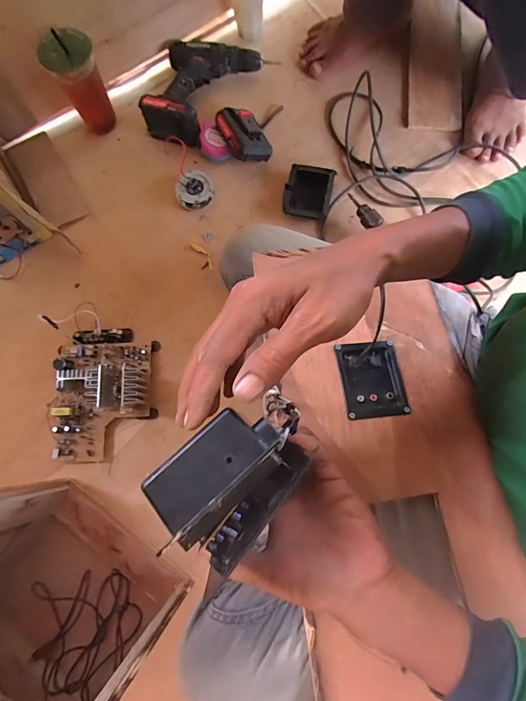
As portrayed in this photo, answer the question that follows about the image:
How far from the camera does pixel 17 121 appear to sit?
70.5cm

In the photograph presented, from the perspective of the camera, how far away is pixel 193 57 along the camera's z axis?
739mm

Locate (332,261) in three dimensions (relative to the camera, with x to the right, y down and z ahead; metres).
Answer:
(0.046, -0.059, 0.252)

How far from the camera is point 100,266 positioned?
0.698 meters

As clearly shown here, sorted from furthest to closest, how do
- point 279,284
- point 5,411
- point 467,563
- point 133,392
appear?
point 5,411 > point 133,392 > point 467,563 > point 279,284

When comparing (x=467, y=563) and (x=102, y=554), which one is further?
(x=102, y=554)

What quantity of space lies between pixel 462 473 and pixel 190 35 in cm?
91.7

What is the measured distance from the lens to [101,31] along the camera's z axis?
0.678 meters

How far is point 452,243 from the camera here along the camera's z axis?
0.296 metres

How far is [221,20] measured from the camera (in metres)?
0.776

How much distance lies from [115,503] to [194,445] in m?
0.453

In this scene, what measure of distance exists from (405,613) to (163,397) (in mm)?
477

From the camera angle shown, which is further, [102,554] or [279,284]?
[102,554]

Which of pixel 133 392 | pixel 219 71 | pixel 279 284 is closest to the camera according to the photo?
pixel 279 284

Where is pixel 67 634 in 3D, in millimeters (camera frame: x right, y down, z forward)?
(-286, 417, 561)

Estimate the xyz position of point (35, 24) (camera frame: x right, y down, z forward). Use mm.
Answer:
(-365, -523, 613)

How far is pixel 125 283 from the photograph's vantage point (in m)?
0.695

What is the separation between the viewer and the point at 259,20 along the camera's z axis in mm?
757

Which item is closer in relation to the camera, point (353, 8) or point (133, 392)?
point (133, 392)

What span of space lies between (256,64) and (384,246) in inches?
27.49

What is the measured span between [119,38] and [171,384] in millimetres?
642

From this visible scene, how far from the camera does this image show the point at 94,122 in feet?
2.376

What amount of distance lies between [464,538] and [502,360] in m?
0.193
